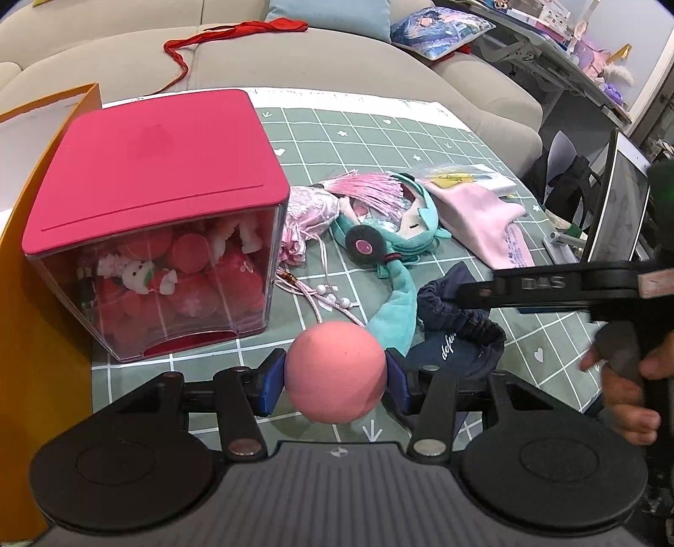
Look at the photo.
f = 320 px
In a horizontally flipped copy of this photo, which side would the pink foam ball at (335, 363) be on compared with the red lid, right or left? left
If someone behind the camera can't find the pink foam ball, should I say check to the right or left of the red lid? right
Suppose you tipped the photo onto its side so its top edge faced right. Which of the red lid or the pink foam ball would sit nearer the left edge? the pink foam ball
